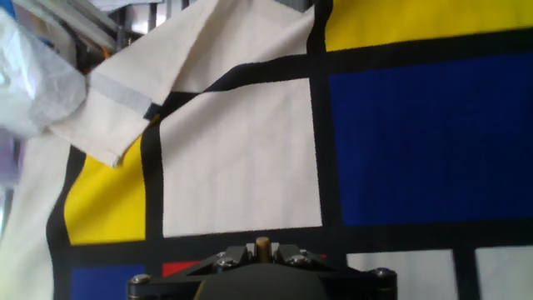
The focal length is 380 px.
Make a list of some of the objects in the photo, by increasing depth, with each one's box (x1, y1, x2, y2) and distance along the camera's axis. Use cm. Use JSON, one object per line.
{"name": "white plastic bag", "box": [0, 9, 86, 138], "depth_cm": 37.4}
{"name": "colorful geometric cloth", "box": [46, 0, 533, 300], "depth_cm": 37.6}

